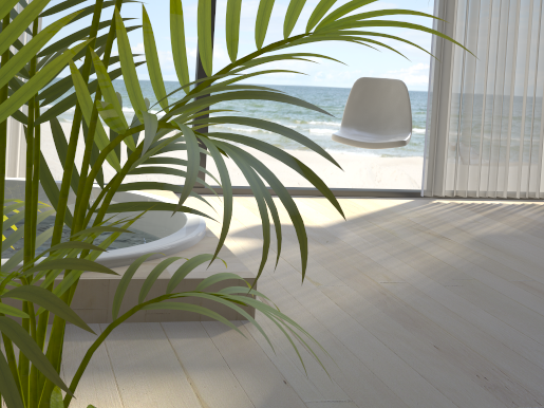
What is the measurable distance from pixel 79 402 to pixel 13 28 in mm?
1338

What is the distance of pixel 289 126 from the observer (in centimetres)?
1542

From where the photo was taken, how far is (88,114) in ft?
3.61

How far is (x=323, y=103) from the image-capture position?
50.5 feet

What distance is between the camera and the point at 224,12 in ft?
49.2

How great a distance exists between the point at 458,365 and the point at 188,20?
1297 centimetres

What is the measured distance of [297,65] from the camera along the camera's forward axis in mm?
15247

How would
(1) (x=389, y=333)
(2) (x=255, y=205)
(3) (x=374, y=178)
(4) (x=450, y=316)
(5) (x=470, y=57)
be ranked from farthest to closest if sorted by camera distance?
(3) (x=374, y=178) → (5) (x=470, y=57) → (2) (x=255, y=205) → (4) (x=450, y=316) → (1) (x=389, y=333)

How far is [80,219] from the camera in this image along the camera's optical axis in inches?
40.8

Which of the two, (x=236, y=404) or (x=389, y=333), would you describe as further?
(x=389, y=333)

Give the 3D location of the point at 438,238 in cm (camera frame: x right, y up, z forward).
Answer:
(74, -15, 421)

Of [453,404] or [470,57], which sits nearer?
[453,404]

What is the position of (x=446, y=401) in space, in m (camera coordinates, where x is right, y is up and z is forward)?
(0.41, -0.46, 2.28)

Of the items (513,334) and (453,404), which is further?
(513,334)

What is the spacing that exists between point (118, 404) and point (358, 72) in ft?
44.4

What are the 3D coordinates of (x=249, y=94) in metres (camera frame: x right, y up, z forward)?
(-0.02, 0.11, 0.98)

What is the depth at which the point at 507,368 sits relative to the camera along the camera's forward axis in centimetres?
254

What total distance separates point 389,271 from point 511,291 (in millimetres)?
449

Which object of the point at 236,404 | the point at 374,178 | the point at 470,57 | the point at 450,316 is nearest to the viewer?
the point at 236,404

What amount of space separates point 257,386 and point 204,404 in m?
0.17

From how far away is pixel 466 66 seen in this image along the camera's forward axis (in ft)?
17.0

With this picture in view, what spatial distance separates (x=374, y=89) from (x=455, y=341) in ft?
7.56

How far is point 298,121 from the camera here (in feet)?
50.6
